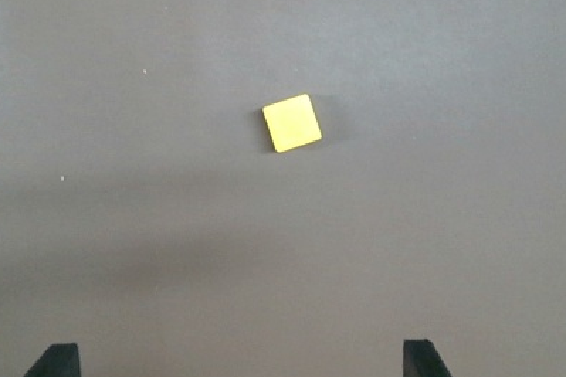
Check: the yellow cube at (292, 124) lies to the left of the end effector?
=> no
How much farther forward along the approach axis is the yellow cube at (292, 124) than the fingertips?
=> 42.7 cm
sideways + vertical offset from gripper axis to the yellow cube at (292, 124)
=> right 3.0 cm, then up 3.9 cm
